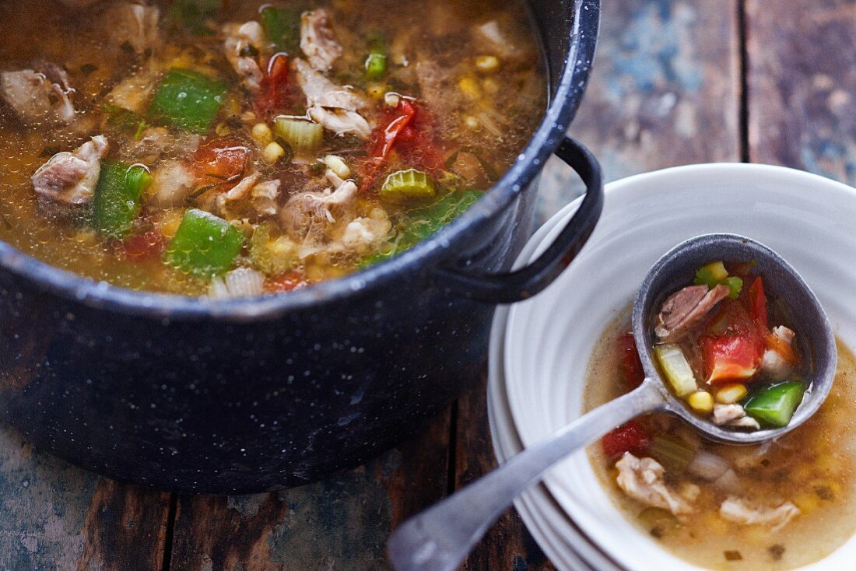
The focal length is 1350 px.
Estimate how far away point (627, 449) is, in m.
0.496
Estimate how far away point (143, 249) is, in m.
0.488
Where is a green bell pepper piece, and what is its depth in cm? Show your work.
Pixel: (426, 222)
Edges: (360, 266), (477, 190)
Apparent span = √((477 - 360)² + (266 - 190)²) = 140 px
Physical span ≈ 5.1 cm
Distance = focal length × physical span / apparent span = 1350 × 5.1 / 140 = 49.2 cm
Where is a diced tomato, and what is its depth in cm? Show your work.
Pixel: (403, 139)
Edges: (362, 173), (430, 117)
Apparent span = √((430 - 362)² + (173 - 117)²) = 88 px
Physical span ≈ 3.5 cm
Distance = focal length × physical span / apparent span = 1350 × 3.5 / 88 = 53.7 cm
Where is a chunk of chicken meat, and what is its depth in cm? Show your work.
Pixel: (331, 103)
Edges: (293, 64), (368, 137)
Apparent span = √((368 - 293)² + (137 - 64)²) = 105 px
Physical span ≈ 4.1 cm
Distance = focal length × physical span / apparent span = 1350 × 4.1 / 105 = 52.7 cm
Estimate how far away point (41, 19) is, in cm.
55.3
